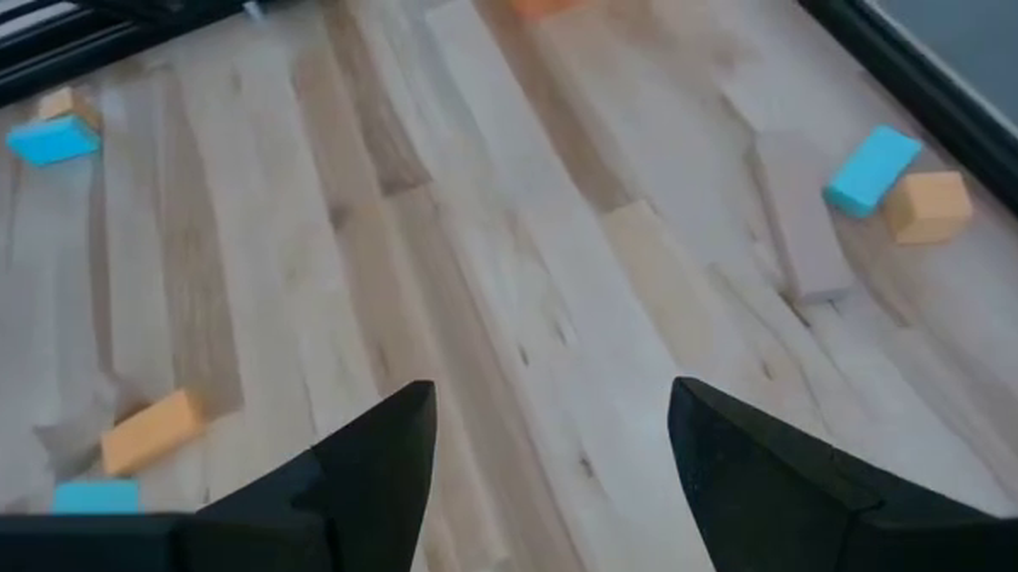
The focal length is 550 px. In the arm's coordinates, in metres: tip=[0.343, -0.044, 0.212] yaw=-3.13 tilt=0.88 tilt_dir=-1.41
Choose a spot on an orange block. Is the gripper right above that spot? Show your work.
Orange block: pixel (928, 203)
Going straight down, the gripper lands at: (593, 536)
Error right in the image ≈ 0.206 m
Error up in the image ≈ 0.171 m
Image right, in the arm's axes = (cos(yaw), sin(yaw)) = (cos(-3.13), sin(-3.13)) = (-1.000, -0.012)
Image up, in the arm's axes = (-sin(yaw), cos(yaw)) = (0.012, -1.000)
Move = error right * image right + error up * image up = 0.206 * (-1.000, -0.012) + 0.171 * (0.012, -1.000) = (-0.204, -0.173) m
Goal = tip + move = (0.343, -0.044) + (-0.204, -0.173) = (0.139, -0.217) m
Distance to move = sqrt((-0.204)^2 + (-0.173)^2) = 0.267 m
Lined up (within 0.02 m)? 0.267 >= 0.02, so no
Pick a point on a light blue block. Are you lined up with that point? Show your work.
Light blue block: pixel (872, 167)
Going straight down, the gripper lands at: (593, 536)
Error right in the image ≈ 0.192 m
Error up in the image ≈ 0.211 m
Image right, in the arm's axes = (cos(yaw), sin(yaw)) = (cos(-3.13), sin(-3.13)) = (-1.000, -0.012)
Image up, in the arm's axes = (-sin(yaw), cos(yaw)) = (0.012, -1.000)
Move = error right * image right + error up * image up = 0.192 * (-1.000, -0.012) + 0.211 * (0.012, -1.000) = (-0.189, -0.213) m
Goal = tip + move = (0.343, -0.044) + (-0.189, -0.213) = (0.154, -0.257) m
Distance to move = sqrt((-0.189)^2 + (-0.213)^2) = 0.285 m
Lined up (within 0.02 m)? 0.285 >= 0.02, so no
